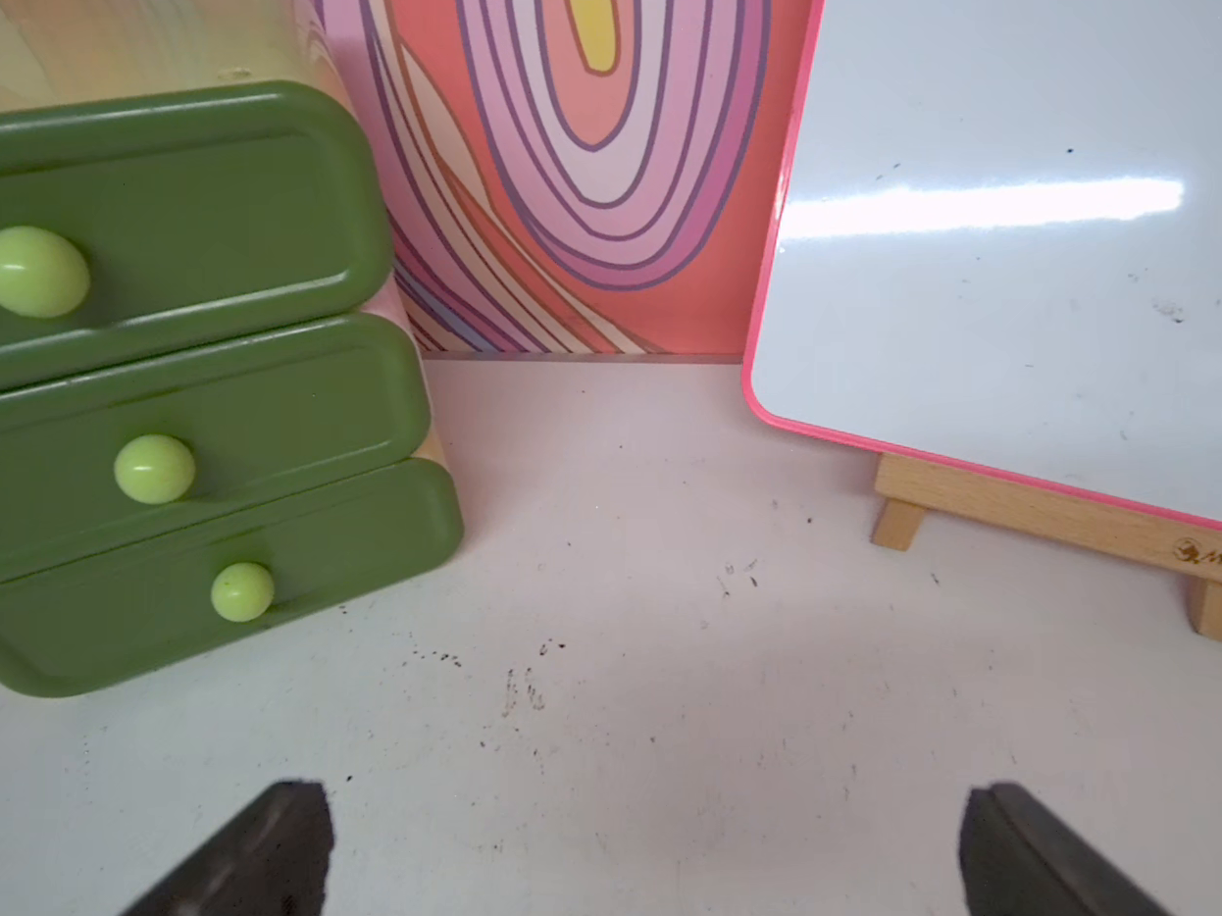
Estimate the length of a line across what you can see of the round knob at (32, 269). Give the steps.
Real span ~ 2.4 cm
Endpoints: (18, 314), (46, 231)
Span in the image = sqrt((46 - 18)**2 + (314 - 231)**2) = 88 px
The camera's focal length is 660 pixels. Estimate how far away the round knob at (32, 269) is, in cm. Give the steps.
Distance from the camera = focal length * real span / span in the image = 660 * 2.4 / 88 = 18.0 cm
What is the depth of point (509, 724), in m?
0.297
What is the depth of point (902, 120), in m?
0.321
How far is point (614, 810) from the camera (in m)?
0.272
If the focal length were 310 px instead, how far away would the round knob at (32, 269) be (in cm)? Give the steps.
Distance from the camera = focal length * real span / span in the image = 310 * 2.4 / 88 = 8.5 cm
